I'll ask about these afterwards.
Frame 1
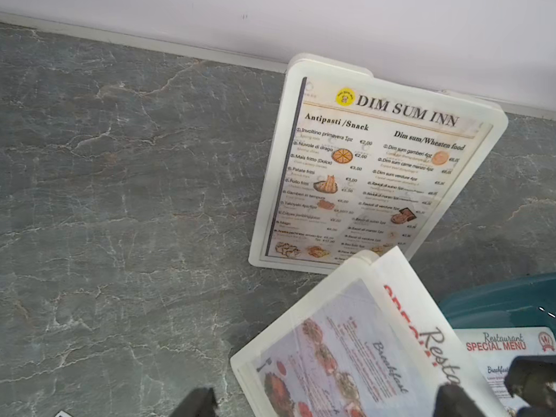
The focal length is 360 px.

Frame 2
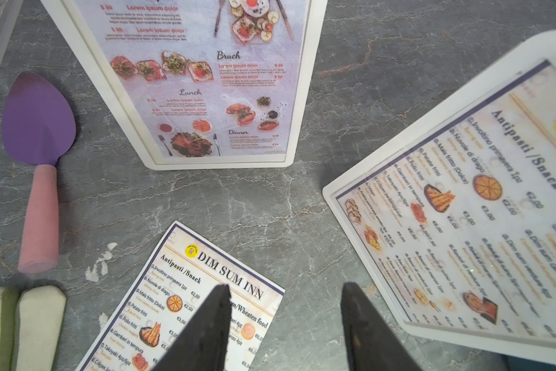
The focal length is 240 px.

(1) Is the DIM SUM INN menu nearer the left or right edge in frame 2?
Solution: left
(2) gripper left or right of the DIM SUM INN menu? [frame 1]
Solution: left
